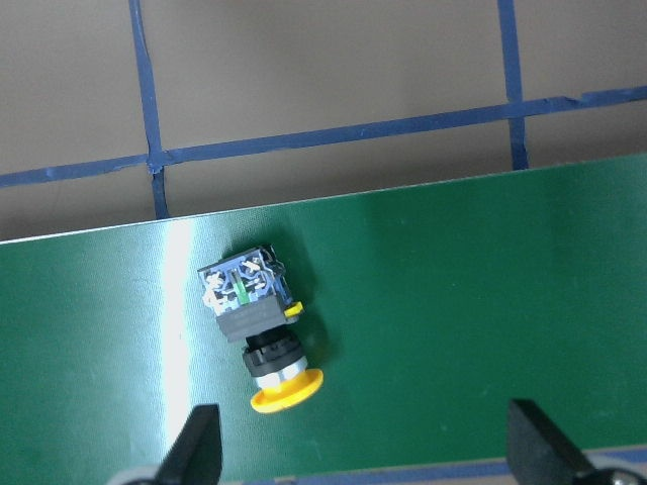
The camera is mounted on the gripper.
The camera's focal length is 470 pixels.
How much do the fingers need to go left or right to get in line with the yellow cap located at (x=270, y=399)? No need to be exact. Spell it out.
left: forty millimetres

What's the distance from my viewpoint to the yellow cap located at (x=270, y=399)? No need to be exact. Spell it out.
two hundred thirty-five millimetres

